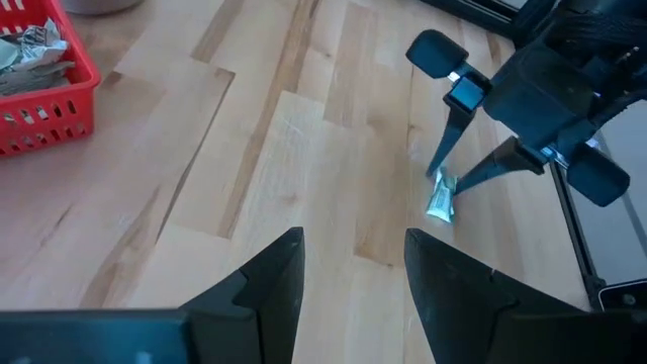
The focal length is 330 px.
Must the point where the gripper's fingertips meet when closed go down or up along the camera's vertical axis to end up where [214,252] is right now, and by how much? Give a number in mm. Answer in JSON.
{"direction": "down", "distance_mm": 25}

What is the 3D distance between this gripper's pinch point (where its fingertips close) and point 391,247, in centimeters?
15.7

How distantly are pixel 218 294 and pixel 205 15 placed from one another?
33.8 cm

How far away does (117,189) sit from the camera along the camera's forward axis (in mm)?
215

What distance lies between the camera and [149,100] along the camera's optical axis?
0.839ft

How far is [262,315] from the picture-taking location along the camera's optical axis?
6.0 cm

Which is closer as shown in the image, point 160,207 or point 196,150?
point 160,207

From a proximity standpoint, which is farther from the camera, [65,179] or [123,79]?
[123,79]

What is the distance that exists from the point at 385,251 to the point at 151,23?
0.289 m

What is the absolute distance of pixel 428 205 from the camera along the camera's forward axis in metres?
0.290

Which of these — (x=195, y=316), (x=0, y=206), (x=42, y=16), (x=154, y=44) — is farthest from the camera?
(x=154, y=44)

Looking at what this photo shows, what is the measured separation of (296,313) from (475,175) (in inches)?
9.52

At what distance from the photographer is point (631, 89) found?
20.5 cm

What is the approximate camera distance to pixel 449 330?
3.01 inches

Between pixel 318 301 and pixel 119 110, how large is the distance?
0.664 feet

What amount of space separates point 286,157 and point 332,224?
6.8cm

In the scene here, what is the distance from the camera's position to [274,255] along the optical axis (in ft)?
0.273

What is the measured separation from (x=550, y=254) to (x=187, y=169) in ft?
1.081

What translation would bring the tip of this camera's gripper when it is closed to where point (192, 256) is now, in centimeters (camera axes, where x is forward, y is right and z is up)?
(9.9, -9.6, -2.6)

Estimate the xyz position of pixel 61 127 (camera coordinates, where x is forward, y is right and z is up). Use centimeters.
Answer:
(20.2, -16.5, 3.6)

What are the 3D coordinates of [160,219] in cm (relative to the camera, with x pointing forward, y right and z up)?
(21.4, -10.9, -2.3)

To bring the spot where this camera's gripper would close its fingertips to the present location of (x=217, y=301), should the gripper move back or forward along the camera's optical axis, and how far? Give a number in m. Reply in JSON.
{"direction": "back", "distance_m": 0.049}

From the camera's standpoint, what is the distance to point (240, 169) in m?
0.251

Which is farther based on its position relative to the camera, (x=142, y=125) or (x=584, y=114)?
(x=142, y=125)

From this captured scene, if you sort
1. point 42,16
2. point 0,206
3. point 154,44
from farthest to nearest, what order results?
point 154,44 → point 42,16 → point 0,206

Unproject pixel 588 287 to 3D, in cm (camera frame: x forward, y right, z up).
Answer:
(29.5, 23.9, -9.3)

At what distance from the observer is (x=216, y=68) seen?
29.4cm
